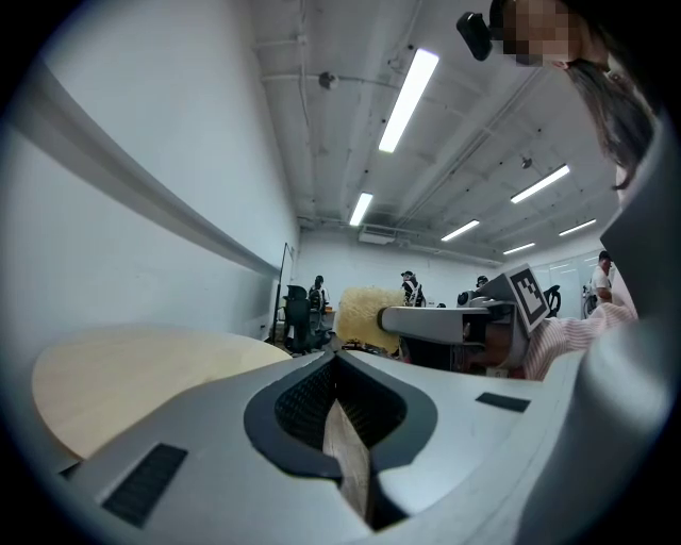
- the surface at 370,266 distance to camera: 4.6m
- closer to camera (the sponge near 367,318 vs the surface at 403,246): the sponge near 367,318
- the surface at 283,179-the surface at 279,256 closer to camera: the surface at 283,179
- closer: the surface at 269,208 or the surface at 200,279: the surface at 200,279
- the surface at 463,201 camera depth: 3.0m
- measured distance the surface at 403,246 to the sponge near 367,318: 4.8m
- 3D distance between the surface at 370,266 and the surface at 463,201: 2.9m
